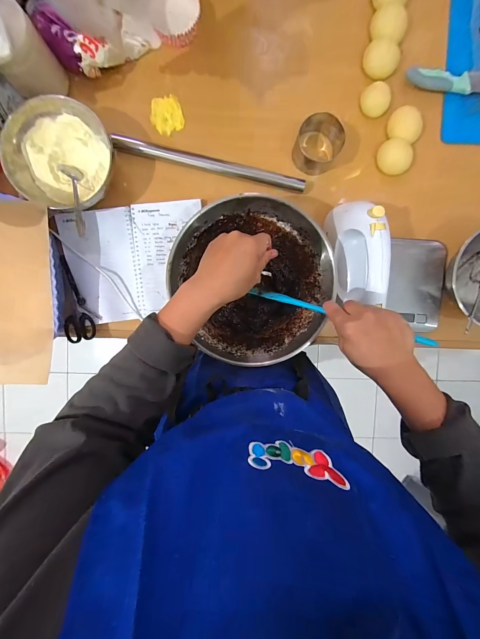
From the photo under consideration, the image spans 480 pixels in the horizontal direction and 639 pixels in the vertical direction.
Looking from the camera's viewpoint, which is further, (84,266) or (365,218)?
(84,266)

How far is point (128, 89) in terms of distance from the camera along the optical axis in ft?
1.549

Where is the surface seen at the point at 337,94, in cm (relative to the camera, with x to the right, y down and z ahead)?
(18.3, -42.3, 48.7)

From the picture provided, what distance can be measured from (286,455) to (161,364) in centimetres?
15.5

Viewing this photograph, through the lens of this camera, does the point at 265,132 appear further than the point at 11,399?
No

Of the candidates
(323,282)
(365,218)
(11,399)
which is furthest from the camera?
(11,399)

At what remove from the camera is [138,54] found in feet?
1.514

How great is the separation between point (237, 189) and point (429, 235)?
0.392 meters

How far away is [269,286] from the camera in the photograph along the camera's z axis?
1.570 feet

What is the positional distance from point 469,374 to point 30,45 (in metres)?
1.920

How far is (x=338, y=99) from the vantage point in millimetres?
488

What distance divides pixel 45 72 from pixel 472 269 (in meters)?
0.830

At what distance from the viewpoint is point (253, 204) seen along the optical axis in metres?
0.421

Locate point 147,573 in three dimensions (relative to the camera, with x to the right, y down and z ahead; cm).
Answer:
(-5.1, 14.1, 14.4)

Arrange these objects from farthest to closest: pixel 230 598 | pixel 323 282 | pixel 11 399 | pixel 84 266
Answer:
pixel 11 399 → pixel 84 266 → pixel 323 282 → pixel 230 598

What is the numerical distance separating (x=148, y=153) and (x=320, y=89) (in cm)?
34.2

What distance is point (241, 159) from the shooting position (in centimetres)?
51.5

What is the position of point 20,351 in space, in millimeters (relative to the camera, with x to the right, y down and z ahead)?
(-368, 53, 436)

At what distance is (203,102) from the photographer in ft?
1.571

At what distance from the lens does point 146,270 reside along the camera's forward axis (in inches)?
19.30

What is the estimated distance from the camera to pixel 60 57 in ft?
1.460

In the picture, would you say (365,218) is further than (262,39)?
No

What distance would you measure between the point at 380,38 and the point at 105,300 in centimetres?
67.6
